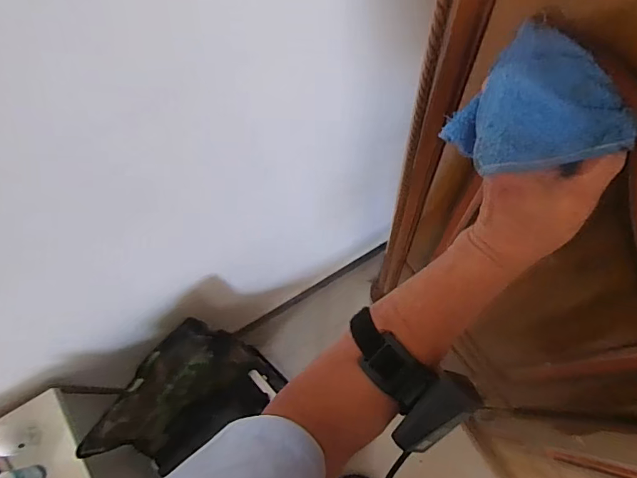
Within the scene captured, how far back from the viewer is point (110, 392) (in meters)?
1.038

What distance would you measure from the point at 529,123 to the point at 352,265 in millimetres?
1219

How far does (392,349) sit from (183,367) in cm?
80.3

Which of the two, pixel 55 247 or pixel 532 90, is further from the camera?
pixel 55 247

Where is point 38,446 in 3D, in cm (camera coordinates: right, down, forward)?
(-56.4, 42.3, 93.8)

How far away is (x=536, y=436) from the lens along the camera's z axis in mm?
836

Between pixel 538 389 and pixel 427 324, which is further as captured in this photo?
pixel 538 389

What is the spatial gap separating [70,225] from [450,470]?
4.934 ft

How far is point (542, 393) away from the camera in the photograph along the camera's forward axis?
2.377 feet

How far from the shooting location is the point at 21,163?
72.2cm

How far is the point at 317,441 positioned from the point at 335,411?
27 mm

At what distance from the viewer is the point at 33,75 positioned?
2.303 ft

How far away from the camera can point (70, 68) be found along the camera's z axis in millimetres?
777

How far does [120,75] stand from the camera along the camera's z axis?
85.7cm

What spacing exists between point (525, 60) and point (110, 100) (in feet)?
2.504

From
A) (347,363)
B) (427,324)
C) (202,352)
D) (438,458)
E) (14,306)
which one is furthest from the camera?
(438,458)

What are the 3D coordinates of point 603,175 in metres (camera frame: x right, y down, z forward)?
(0.176, -0.039, 0.273)

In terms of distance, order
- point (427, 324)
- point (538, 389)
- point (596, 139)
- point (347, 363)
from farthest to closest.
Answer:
point (538, 389) → point (347, 363) → point (427, 324) → point (596, 139)

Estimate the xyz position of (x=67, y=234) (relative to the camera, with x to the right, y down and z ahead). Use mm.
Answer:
(-465, -6, 886)

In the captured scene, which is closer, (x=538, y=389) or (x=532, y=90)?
(x=532, y=90)

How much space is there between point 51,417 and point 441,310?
948 millimetres

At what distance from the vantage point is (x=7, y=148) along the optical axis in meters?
0.702

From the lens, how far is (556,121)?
0.864 feet
